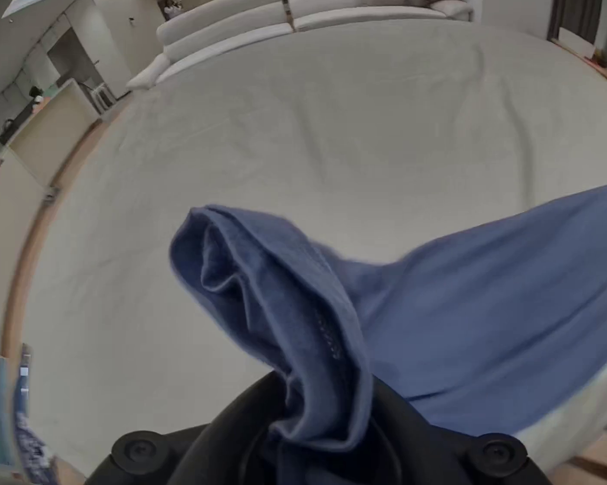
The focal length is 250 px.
Input: What distance is the spot at [212, 143] from the camera at? No need to be exact.
Output: approximately 0.32m
Input: How far away does the spot at [435, 164] sit from the point where this was shot? No need to be exact.
Output: approximately 0.22m
Input: Nearer to camera: the spot at [151, 184], or the spot at [163, 245]?
Output: the spot at [163, 245]
Input: how far away is the spot at [151, 184] from the spot at [212, 143]
No need to be exact.
Output: approximately 0.11m
Input: Does the spot at [298, 45] or the spot at [299, 134] sit farther from the camera?
Output: the spot at [298, 45]
Input: Find the real distance, not the image one, between the spot at [435, 164] and the spot at [163, 245]. No need to be exact.
Output: approximately 0.30m
Input: What's the range from the camera to the spot at [185, 66]? No need to be exact.
Output: approximately 1.39m
